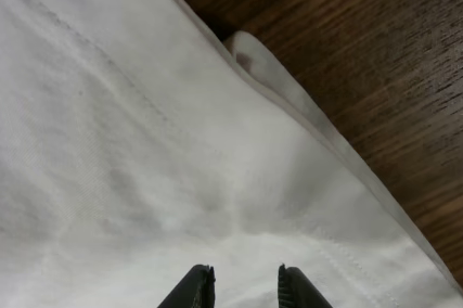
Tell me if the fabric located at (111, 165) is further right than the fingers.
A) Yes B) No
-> B
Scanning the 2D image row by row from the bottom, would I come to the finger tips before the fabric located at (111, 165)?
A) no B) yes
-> B
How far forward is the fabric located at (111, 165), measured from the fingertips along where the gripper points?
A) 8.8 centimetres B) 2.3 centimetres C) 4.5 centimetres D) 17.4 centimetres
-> B
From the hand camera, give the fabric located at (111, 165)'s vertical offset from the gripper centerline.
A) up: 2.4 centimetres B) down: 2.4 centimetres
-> A
